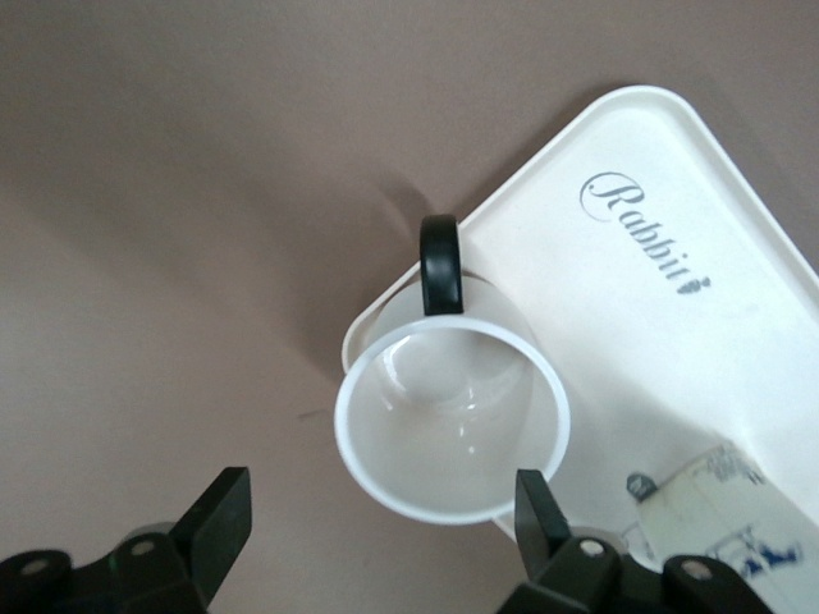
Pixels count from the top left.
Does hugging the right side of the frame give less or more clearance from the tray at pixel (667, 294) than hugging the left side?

less

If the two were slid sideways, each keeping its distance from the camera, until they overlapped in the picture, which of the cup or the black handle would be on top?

the black handle

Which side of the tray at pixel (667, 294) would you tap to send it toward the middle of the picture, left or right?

right

